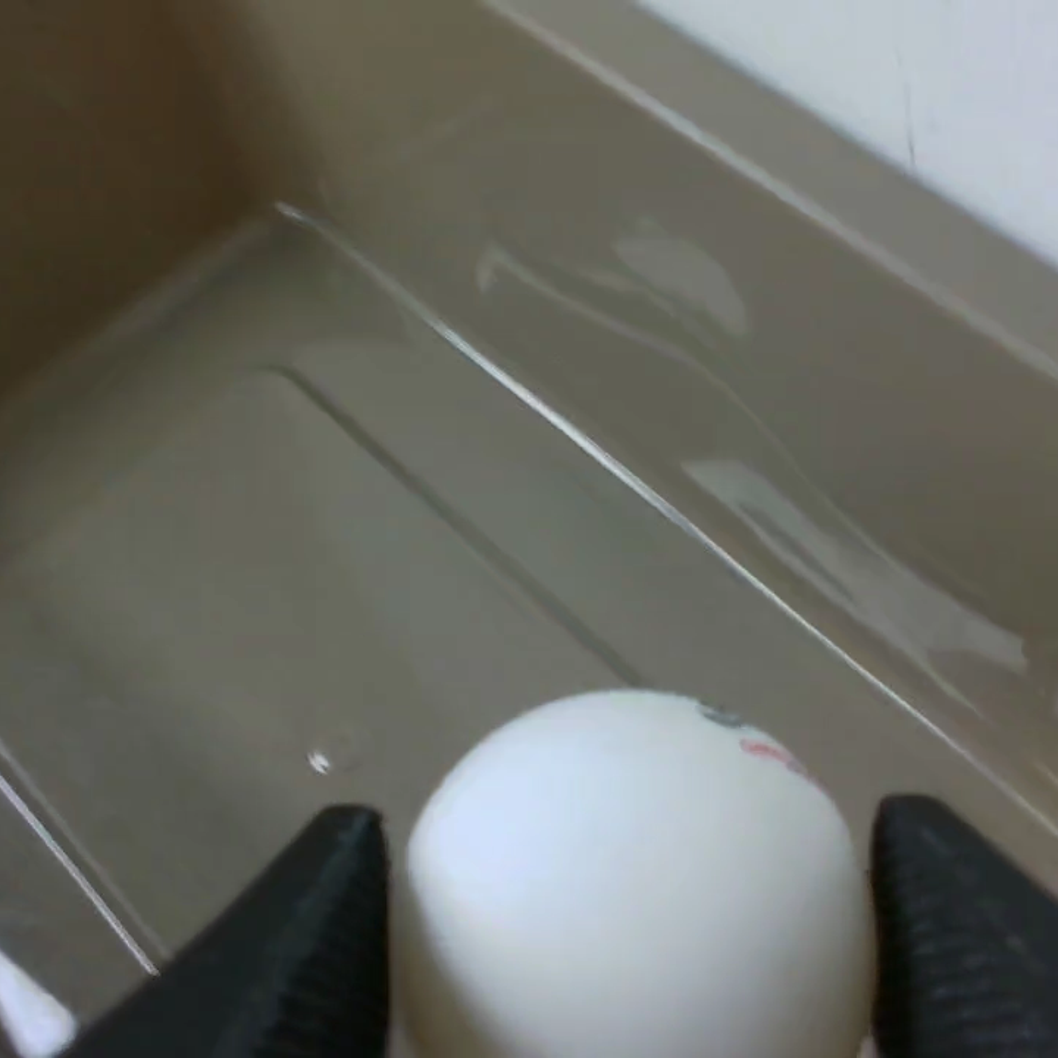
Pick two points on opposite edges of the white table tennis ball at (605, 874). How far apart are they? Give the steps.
Physical size ≈ 3.7 cm
Edge pixels: (403, 874), (860, 874)
Apparent size = 860 − 403 = 457 px
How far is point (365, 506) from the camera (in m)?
0.289
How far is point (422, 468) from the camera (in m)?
0.292
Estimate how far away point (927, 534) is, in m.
0.235
